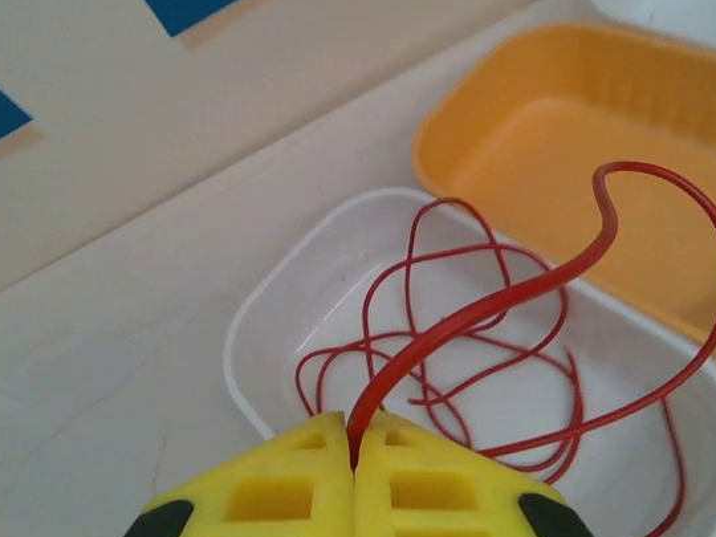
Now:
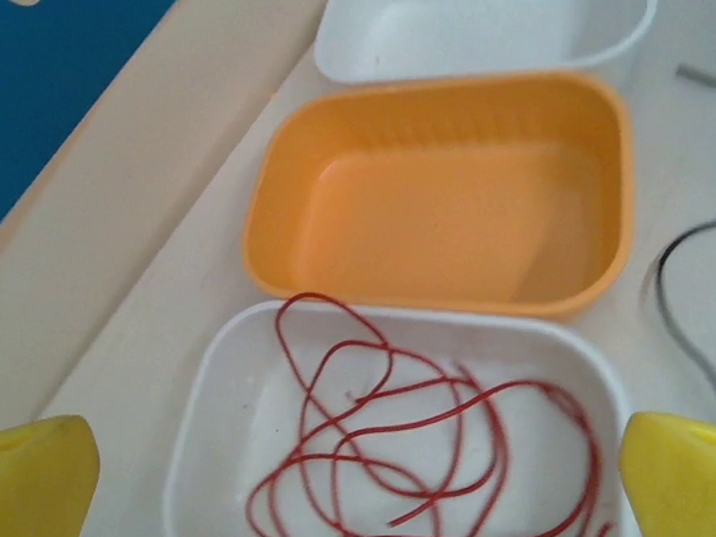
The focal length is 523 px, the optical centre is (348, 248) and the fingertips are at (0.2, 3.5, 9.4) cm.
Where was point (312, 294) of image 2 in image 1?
[464, 204]
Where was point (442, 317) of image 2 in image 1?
[582, 288]
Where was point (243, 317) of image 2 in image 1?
[388, 193]
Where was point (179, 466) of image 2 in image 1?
[265, 290]
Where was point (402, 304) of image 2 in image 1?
[548, 255]
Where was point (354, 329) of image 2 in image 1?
[486, 261]
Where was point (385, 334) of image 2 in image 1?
[513, 282]
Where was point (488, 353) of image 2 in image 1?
[609, 354]
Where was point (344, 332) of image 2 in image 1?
[474, 259]
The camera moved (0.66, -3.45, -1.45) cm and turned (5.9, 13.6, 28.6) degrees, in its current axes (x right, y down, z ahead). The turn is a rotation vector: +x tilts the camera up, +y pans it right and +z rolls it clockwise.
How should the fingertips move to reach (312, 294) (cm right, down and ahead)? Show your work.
Same point in image 1: (464, 204)
Lens distortion: small
Corrected for the turn = (464, 204) rotated by (-5.9, -13.6, -28.6) degrees = (321, 238)
Disparity in y = 238 - 294 = -56 px
Pixels from centre = 238 - 248 = -10 px
Depth = (focal length * move down - pixels from centre * move ahead) / disparity = (523 * (-3.45) - (-10) * (-1.45)) / (-56) = (-1804.35 - 14.5) / (-56) = -1818.85 / (-56) = 32.5 cm
Right of the camera = (x - centre x) * depth / focal length = (312 - 348) * 32.5 / 523 = -2.2 cm
Down from the camera = (y - centre y) * depth / focal length = (294 - 248) * 32.5 / 523 = 2.9 cm
Offset = (right, down, depth) - fingertips = (-2.2, 2.9, 32.5) - (0.2, 3.5, 9.4) = (-2.4, -0.6, 23.1) cm
Between the fingers? no
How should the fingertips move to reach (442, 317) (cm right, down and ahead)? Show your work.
Same point in image 1: (582, 288)
Lens distortion: small
Corrected for the turn = (582, 288) rotated by (-5.9, -13.6, -28.6) degrees = (454, 256)
Disparity in y = 256 - 317 = -61 px
Pixels from centre = 256 - 248 = 8 px
Depth = (focal length * move down - pixels from centre * move ahead) / disparity = (523 * (-3.45) - 8 * (-1.45)) / (-61) = (-1804.35 - (-11.6)) / (-61) = -1792.75 / (-61) = 29.4 cm
Right of the camera = (x - centre x) * depth / focal length = (442 - 348) * 29.4 / 523 = 5.3 cm
Down from the camera = (y - centre y) * depth / focal length = (317 - 248) * 29.4 / 523 = 3.9 cm
Offset = (right, down, depth) - fingertips = (5.3, 3.9, 29.4) - (0.2, 3.5, 9.4) = (5.1, 0.4, 20.0) cm
Between the fingers? no
